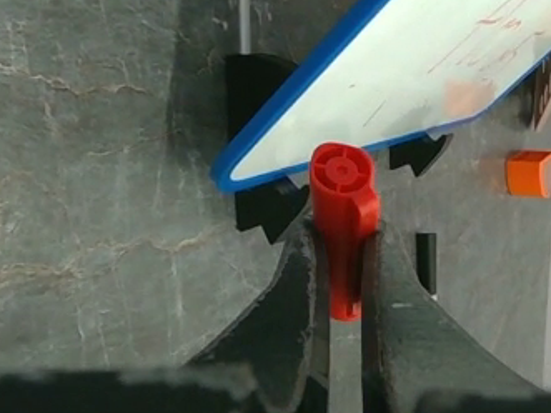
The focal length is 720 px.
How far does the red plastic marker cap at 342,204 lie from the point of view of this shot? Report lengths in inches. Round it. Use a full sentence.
From the lens, the red plastic marker cap at 342,204 is about 5 in away.
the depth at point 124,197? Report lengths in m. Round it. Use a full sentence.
In camera coordinates, point 124,197 has a depth of 0.24 m.
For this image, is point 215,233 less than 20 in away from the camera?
yes
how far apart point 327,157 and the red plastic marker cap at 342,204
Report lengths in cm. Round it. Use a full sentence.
Between point 327,157 and the red plastic marker cap at 342,204, the distance is 1 cm.
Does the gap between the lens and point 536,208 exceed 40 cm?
yes
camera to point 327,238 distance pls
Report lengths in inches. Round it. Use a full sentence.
In camera coordinates, point 327,238 has a depth of 5 in.
